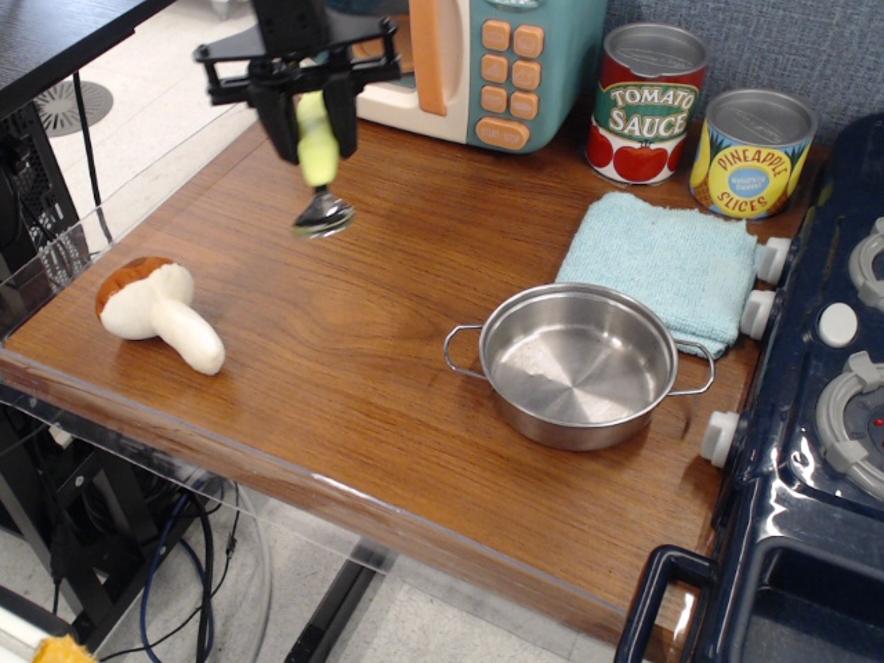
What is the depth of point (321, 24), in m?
0.419
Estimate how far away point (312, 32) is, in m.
0.409
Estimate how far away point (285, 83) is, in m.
0.435
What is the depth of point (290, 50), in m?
0.415
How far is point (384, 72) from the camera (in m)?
0.436
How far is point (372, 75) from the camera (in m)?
0.437
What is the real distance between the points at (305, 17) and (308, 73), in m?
0.035
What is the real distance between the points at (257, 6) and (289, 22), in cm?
1.6
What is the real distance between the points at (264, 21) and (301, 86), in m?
0.043
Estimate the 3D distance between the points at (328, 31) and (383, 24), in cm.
2.8
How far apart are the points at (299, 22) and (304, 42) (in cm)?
1.0
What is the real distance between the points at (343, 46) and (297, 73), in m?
0.031
